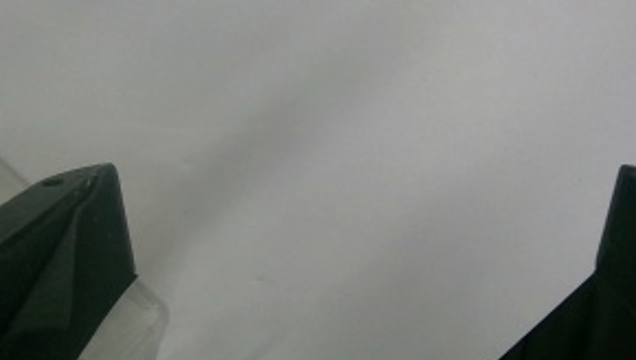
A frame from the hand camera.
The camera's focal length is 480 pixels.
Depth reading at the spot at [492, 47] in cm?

Around 20.5 cm.

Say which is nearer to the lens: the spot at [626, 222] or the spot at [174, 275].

The spot at [626, 222].

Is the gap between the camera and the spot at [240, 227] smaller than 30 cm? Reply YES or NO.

YES.

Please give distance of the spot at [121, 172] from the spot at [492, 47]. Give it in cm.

Around 16.1 cm.

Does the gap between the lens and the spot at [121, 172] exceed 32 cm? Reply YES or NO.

NO.

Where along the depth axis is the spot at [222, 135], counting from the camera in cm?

Around 19.1 cm.

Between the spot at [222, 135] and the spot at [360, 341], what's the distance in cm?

Around 11.0 cm.

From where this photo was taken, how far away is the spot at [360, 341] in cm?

Around 21.3 cm.

